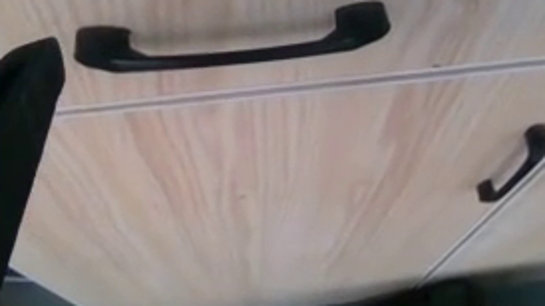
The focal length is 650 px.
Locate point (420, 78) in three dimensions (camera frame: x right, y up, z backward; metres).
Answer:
(0.077, 0.039, -0.338)

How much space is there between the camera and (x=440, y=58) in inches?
12.57

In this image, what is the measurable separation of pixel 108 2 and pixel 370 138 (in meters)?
0.208

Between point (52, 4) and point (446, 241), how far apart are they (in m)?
0.555

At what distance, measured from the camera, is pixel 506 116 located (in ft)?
1.309

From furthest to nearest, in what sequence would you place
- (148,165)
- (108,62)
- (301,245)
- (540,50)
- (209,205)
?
(301,245) > (209,205) > (148,165) > (540,50) > (108,62)

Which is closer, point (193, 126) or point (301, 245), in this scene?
point (193, 126)

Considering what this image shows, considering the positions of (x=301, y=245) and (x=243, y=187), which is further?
(x=301, y=245)

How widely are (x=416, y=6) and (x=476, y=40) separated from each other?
51mm

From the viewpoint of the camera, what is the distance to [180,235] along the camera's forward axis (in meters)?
0.547

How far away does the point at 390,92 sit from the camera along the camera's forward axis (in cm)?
34.9

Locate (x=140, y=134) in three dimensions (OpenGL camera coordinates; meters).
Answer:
(-0.071, 0.011, -0.358)

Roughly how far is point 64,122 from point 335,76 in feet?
0.455

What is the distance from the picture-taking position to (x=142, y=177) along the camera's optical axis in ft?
1.382

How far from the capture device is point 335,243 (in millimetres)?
649

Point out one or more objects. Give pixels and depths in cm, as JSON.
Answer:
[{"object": "drawer handle", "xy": [229, 56], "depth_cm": 26.3}]

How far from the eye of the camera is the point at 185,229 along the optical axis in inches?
21.15

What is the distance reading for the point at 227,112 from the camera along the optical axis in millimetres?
345
